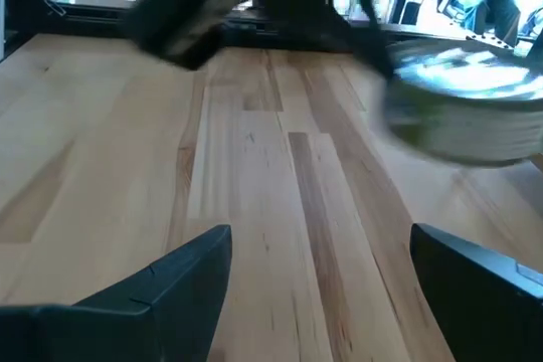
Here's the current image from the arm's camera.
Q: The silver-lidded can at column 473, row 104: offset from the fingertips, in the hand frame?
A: right: 2.5 in, up: 1.5 in, forward: 1.6 in
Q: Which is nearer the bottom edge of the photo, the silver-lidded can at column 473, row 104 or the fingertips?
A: the fingertips
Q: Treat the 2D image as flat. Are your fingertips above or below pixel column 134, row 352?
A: above
